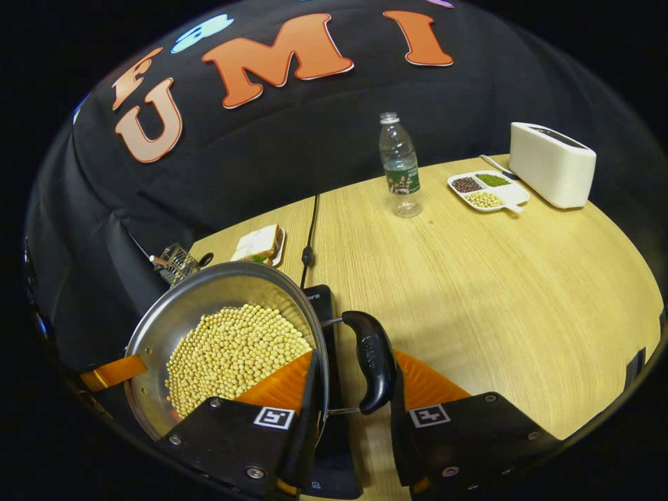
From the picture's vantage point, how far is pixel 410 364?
0.11m

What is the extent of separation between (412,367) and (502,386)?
0.539ft

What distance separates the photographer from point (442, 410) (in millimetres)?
57

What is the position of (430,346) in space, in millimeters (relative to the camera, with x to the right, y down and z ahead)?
(109, 126, 217)

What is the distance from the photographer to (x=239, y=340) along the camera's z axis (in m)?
0.21

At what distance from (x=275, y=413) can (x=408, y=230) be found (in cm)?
37.9

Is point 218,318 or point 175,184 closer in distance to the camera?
point 218,318

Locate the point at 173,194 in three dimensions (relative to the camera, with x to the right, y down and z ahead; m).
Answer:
(-0.515, -0.205, 0.554)

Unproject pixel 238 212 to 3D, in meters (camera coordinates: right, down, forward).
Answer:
(-0.302, -0.136, 0.647)

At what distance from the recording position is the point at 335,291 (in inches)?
13.14

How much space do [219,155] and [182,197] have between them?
0.21 meters

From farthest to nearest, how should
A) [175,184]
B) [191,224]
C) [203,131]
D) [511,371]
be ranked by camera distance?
[191,224]
[175,184]
[203,131]
[511,371]

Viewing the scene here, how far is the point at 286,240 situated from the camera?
480 mm

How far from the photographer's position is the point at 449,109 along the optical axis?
0.45 metres

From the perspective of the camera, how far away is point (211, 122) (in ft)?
1.42

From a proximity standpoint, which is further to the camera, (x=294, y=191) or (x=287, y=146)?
(x=294, y=191)

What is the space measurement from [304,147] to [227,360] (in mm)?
567

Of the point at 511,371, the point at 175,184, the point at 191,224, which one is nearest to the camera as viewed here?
the point at 511,371

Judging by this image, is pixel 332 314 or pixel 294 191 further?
pixel 294 191

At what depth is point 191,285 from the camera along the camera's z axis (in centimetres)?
22.2

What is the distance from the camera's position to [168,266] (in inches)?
15.85

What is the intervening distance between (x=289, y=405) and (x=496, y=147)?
2.804 feet

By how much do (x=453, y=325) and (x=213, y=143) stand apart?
0.69 meters
